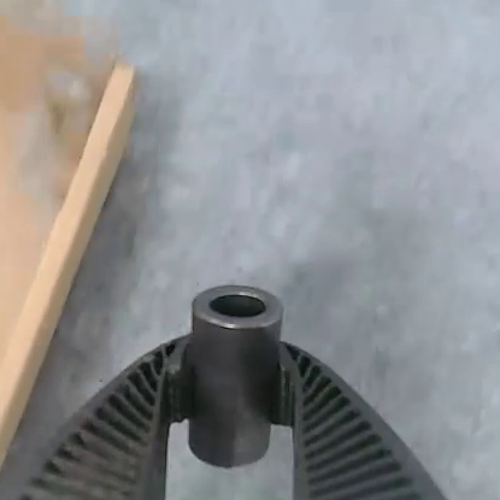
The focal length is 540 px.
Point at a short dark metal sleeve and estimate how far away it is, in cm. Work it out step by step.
Pixel: (234, 347)
Opposite edges: (225, 466), (236, 286)
Span in pixels = √((236 - 225)² + (466 - 286)²) = 180 px
Actual span ≈ 4.0 cm
Distance = focal length × actual span / span in pixels = 540 × 4.0 / 180 = 12.0 cm
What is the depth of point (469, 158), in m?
0.250
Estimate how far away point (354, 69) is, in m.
0.248
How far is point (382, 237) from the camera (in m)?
0.222
